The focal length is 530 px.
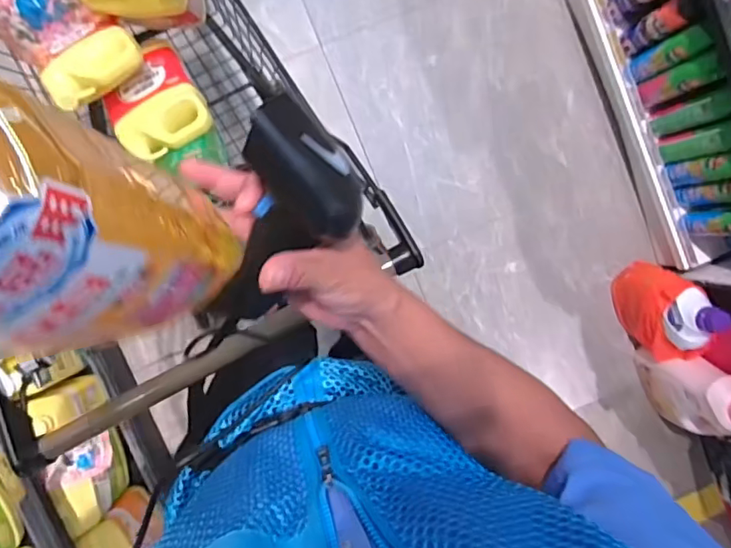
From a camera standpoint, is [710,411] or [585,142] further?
[585,142]

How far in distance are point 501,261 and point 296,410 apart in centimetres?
101.1

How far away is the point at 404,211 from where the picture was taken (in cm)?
137.8

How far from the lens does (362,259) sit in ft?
1.234

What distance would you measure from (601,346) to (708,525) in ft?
1.912

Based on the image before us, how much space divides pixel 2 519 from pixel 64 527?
0.138 m

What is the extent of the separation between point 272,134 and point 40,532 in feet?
3.094

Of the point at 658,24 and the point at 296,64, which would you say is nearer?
the point at 658,24

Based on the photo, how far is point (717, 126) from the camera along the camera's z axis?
1039 millimetres

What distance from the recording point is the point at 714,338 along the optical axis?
3.808ft

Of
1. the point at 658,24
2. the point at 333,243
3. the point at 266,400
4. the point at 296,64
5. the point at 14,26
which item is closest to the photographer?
the point at 333,243

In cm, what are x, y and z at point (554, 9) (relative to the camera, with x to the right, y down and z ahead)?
(48.0, -66.9, 131.9)

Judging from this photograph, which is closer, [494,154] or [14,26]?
[14,26]

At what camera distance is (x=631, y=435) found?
1.405 meters

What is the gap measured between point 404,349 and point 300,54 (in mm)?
1113

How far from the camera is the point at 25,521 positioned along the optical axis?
0.895 metres

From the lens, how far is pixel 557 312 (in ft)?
4.617

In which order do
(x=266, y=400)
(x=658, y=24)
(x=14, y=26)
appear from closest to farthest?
(x=266, y=400) → (x=14, y=26) → (x=658, y=24)

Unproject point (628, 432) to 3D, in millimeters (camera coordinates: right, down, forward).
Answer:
(716, 431, 1405)

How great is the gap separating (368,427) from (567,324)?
1.124 m

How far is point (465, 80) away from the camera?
1.336m

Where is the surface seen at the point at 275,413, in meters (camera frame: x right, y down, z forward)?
(-0.085, 0.133, 0.505)

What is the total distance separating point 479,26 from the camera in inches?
51.39
